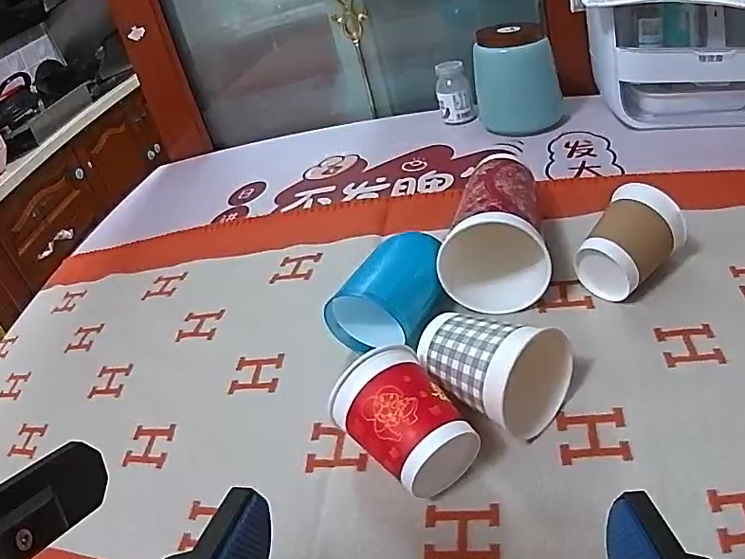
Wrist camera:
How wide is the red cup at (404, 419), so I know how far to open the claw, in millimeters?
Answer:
I'd put it at 62 millimeters.
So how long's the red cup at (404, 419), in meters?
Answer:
That's around 0.099 meters.
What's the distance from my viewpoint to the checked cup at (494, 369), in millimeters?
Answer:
Estimated at 359 millimeters.
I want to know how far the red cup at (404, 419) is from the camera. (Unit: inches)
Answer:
Roughly 13.8 inches from the viewpoint.
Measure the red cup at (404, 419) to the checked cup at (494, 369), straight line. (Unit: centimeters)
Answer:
About 6.3 centimeters.
